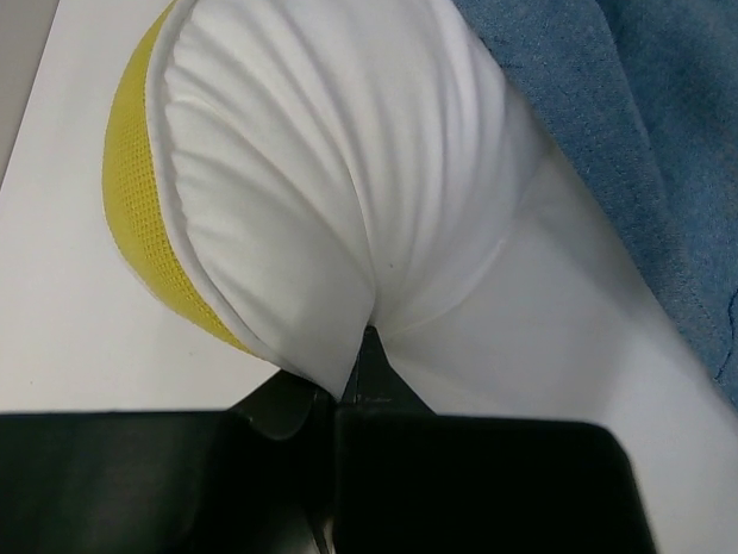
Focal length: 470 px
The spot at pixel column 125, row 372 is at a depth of 0.382 metres.
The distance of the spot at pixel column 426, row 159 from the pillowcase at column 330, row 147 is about 0.027 metres.
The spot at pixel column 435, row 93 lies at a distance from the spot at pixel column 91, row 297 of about 0.385 metres.
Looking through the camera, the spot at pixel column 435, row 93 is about 0.120 metres away.
